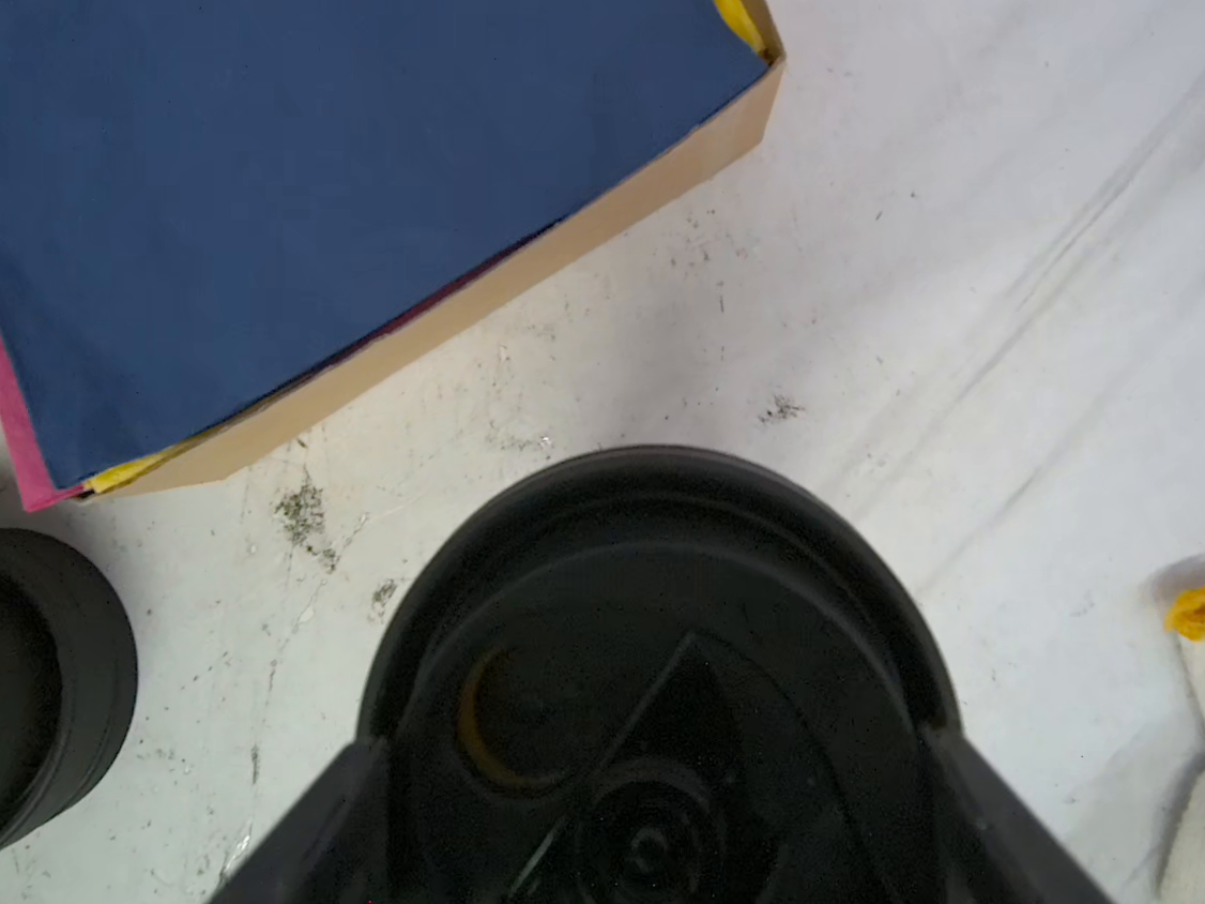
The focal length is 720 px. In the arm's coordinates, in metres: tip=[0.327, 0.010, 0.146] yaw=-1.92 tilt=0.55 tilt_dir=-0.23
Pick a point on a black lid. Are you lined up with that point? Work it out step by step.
Black lid: at (655, 743)
Spot straight below the gripper: (651, 779)
Gap right in the picture ≈ 0.001 m
Gap up in the picture ≈ 0.007 m
Picture right, in the arm's axes = (cos(yaw), sin(yaw)) = (cos(-1.92), sin(-1.92)) = (-0.342, -0.940)
Picture up, in the arm's axes = (-sin(yaw), cos(yaw)) = (0.940, -0.342)
Move = gap right × picture right + gap up × picture up = 0.001 × (-0.342, -0.940) + 0.007 × (0.940, -0.342) = (0.006, -0.003) m
New position = tip + move = (0.327, 0.010) + (0.006, -0.003) = (0.333, 0.007) m
Distance to move = √(0.006² + (-0.003)²) = 0.007 m
Lined up (within 0.02 m)? 0.007 < 0.02, so yes
